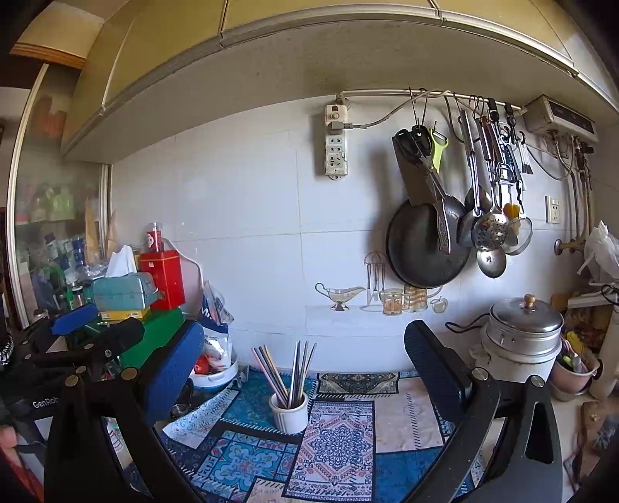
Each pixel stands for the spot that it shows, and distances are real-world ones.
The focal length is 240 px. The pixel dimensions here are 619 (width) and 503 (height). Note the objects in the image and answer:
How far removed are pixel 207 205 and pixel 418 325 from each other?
72.0cm

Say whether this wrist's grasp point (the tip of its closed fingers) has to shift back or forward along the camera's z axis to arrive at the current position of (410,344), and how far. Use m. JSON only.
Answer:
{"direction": "back", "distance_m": 0.027}

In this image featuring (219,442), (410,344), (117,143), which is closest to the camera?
(410,344)

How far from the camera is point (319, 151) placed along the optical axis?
1.956 ft

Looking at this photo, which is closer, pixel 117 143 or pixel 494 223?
pixel 494 223

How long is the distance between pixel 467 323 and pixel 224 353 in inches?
28.26

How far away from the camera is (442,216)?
1.483 ft

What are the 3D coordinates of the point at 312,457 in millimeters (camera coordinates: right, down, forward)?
(22, 449, 393)

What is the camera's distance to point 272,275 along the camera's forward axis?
680mm

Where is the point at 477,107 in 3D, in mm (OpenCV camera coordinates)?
(467, -396, 416)

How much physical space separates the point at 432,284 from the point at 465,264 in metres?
0.13

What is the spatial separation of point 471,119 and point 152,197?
1.06 meters

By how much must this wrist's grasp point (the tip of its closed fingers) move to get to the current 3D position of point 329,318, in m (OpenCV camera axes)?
(0.076, 0.141, 0.529)

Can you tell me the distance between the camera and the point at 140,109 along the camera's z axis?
1.497 feet

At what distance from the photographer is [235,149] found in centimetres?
65.0

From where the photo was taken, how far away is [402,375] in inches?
23.56

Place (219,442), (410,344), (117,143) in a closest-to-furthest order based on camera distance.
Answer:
(410,344)
(219,442)
(117,143)

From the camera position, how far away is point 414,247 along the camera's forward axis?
0.51 meters

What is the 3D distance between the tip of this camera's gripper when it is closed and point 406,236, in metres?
0.46

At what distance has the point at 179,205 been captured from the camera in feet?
2.37

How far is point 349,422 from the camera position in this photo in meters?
0.50

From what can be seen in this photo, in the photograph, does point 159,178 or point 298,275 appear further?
point 159,178

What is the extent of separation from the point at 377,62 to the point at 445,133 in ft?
0.91

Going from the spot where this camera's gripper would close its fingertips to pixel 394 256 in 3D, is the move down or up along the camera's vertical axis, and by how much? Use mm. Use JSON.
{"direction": "up", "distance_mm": 35}

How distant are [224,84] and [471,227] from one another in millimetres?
688

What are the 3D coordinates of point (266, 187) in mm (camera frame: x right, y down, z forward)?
(-100, -192, 645)
